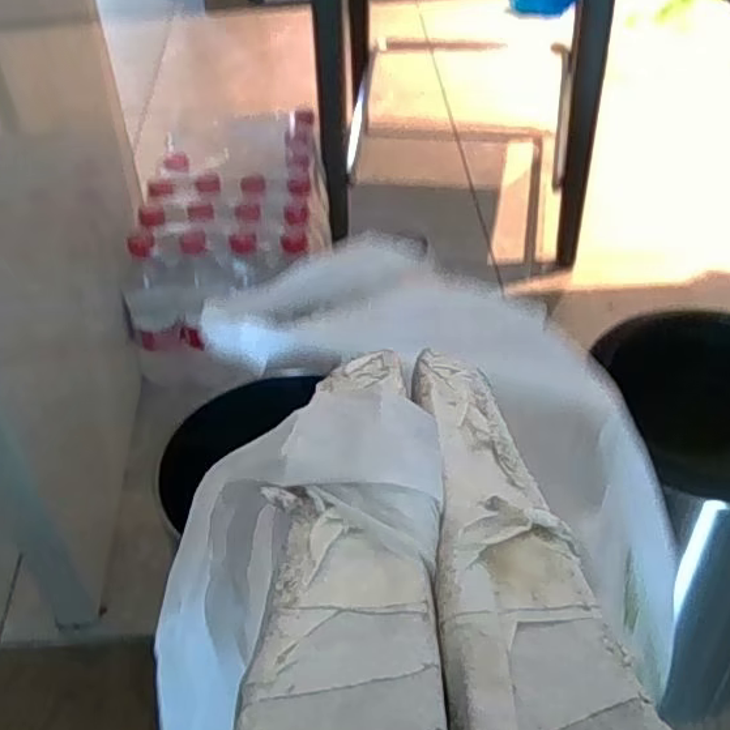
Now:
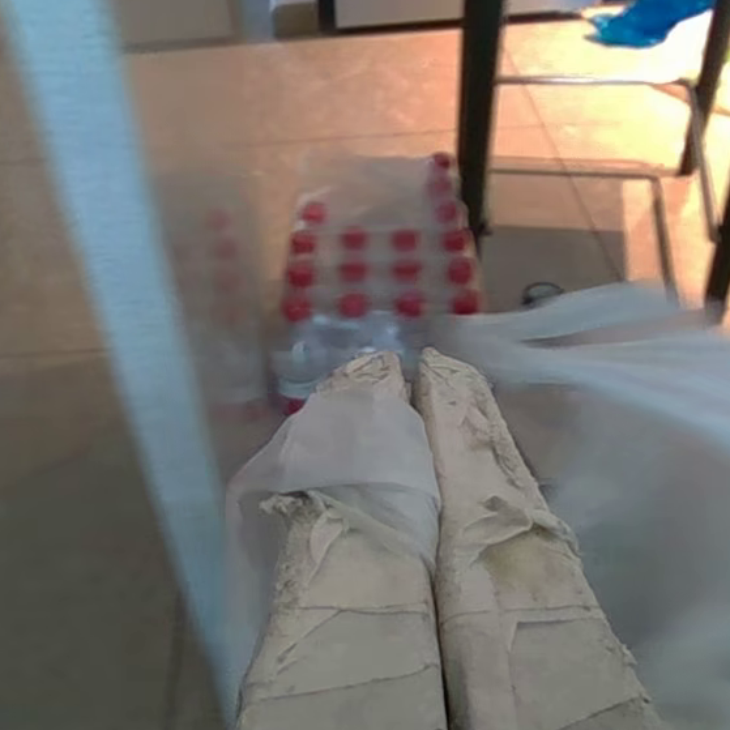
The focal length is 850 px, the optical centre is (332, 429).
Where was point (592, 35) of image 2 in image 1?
[507, 8]
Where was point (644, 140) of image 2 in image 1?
[538, 105]
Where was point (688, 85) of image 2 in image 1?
[563, 50]
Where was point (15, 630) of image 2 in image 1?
out of view
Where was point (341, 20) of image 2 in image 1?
out of view
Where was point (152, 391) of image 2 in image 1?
out of view
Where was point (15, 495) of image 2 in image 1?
out of view
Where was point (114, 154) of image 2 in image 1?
out of view
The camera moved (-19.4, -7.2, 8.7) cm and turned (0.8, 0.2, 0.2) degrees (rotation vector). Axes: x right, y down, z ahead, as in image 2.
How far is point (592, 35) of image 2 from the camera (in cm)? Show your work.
In image 1: (507, 8)
Lens distortion: small
With the camera's turn undone = (507, 8) rotated by (-0.8, -0.2, -0.2) degrees = (501, 22)
Parallax in x = 501 - 592 = -91 px
Pixels from centre = 501 - 332 = 169 px
Depth = (focal length × move right - pixels from centre × move ahead) / parallax = (850 × (-19.4) - 169 × 8.7) / (-91) = (-16490 - 1470.3) / (-91) = -17960.3 / (-91) = 197.4 cm
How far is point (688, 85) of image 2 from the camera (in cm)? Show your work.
In image 1: (563, 50)
Lens distortion: small
With the camera's turn undone = (563, 50) rotated by (-0.8, -0.2, -0.2) degrees = (557, 64)
Parallax in x = 557 - 688 = -131 px
Pixels from centre = 557 - 332 = 225 px
Depth = (focal length × move right - pixels from centre × move ahead) / parallax = (850 × (-19.4) - 225 × 8.7) / (-131) = (-16490 - 1957.5) / (-131) = -18447.5 / (-131) = 140.8 cm
